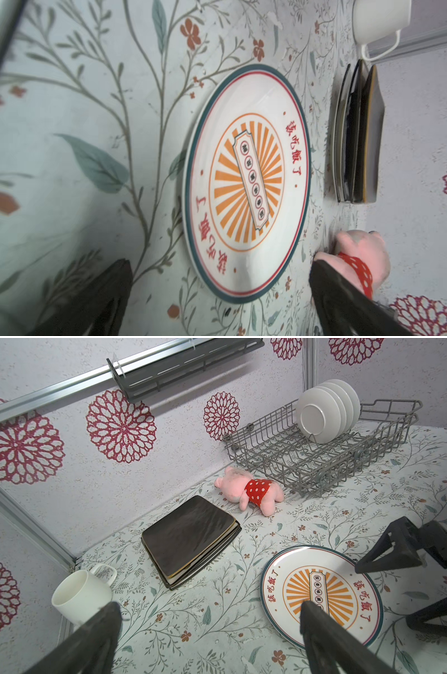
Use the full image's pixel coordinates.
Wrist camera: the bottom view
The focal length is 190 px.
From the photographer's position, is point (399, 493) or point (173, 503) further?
point (173, 503)

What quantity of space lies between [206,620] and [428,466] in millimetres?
628

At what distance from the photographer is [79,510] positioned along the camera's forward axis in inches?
24.17

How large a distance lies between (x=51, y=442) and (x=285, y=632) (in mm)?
726

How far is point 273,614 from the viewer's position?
326 millimetres

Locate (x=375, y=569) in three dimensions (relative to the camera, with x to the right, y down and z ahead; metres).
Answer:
(0.199, 0.078, 0.259)

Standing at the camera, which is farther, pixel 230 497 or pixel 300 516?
pixel 230 497

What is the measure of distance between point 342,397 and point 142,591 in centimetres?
78.1

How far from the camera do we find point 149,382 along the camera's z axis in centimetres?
47.8

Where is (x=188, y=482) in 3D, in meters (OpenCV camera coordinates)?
(-0.153, -0.094, 0.789)

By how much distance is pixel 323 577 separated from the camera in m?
0.353

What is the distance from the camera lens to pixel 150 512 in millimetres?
703

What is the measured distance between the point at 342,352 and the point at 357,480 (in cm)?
54.7

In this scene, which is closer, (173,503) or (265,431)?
(173,503)

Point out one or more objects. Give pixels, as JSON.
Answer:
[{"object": "grey wire dish rack", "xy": [279, 454]}]

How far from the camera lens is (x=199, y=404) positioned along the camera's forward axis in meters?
0.694

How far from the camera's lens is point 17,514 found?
50.9 centimetres

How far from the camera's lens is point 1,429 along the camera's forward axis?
1.469 feet
